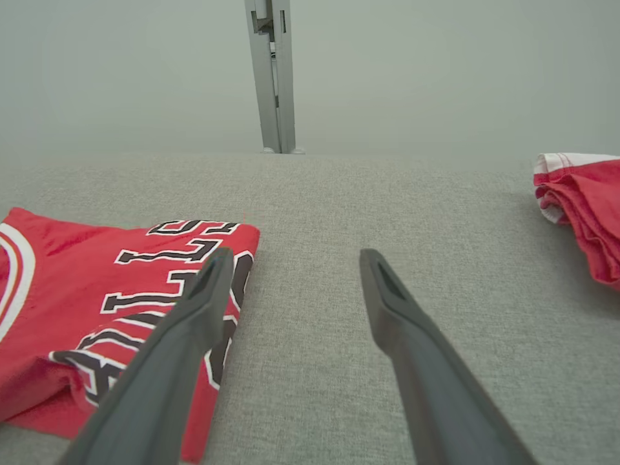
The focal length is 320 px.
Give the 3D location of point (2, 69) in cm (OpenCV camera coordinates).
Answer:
(-69.6, -37.2, 64.2)

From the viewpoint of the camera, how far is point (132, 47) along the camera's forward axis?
1.995 ft

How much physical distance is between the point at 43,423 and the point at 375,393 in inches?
7.16

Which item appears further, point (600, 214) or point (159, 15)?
point (159, 15)

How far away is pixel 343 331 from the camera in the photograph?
207 mm

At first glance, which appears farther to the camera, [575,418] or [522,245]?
[522,245]

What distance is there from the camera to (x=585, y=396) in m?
0.180

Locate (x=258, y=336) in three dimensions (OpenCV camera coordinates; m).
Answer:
(-0.033, 0.067, 0.204)

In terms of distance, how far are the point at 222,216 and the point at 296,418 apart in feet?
0.619

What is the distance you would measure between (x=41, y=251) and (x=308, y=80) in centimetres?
55.1

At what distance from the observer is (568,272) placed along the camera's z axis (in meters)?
0.248

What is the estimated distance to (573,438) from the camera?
0.165 m

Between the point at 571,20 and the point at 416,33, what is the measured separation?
249mm

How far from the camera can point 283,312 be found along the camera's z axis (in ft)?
0.713

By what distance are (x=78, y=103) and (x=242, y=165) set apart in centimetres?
57.5

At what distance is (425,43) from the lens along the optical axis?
1.884ft

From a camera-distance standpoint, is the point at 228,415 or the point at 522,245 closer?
the point at 228,415

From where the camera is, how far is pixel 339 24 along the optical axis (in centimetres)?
56.5

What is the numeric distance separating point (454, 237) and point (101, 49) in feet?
2.449

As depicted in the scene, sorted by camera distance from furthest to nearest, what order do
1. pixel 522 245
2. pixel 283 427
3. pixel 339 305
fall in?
pixel 522 245, pixel 339 305, pixel 283 427

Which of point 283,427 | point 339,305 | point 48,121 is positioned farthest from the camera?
point 48,121

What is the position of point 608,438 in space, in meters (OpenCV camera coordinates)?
(0.152, 0.105, 0.164)

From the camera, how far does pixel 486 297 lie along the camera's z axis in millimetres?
228
